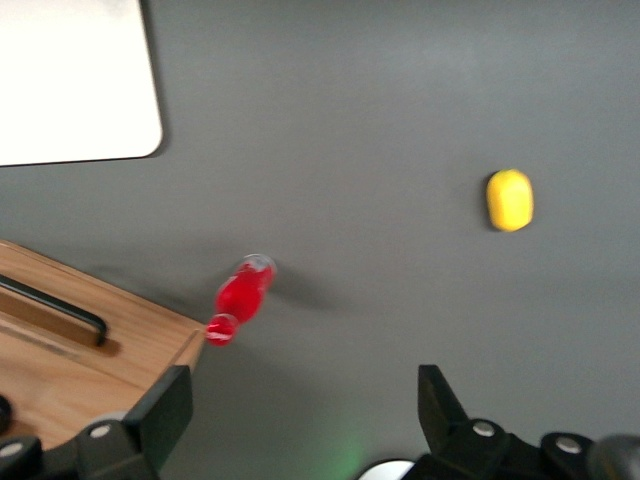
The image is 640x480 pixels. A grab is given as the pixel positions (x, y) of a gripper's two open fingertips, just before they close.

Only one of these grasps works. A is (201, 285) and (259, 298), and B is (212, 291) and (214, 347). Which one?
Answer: B

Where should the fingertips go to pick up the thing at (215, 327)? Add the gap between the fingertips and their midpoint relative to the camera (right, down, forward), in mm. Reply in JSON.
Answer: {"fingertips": [[210, 293], [238, 346]], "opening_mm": 70, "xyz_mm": [-110, 88, 422]}

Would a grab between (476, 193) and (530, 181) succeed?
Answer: Yes

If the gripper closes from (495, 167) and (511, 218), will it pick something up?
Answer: No

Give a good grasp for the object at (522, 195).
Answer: [[473, 214], [538, 188]]

